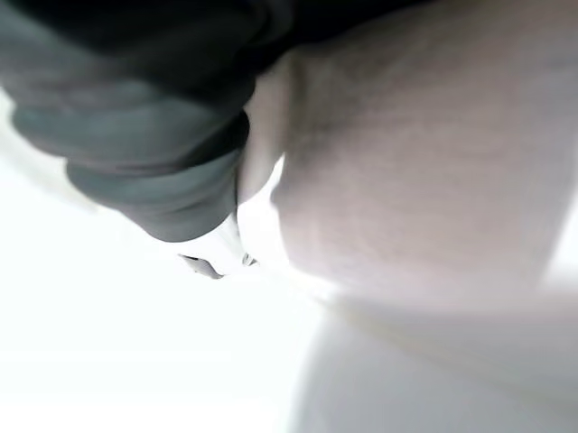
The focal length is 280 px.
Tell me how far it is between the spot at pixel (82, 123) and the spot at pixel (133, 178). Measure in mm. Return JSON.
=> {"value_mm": 21}
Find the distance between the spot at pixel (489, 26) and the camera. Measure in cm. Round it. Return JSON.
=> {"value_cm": 7}
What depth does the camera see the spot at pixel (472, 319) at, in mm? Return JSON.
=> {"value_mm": 131}
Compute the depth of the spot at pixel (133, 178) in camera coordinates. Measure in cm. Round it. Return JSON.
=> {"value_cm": 8}
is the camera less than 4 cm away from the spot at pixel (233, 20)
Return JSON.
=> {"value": false}
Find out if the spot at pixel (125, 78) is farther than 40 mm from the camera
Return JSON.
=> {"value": true}
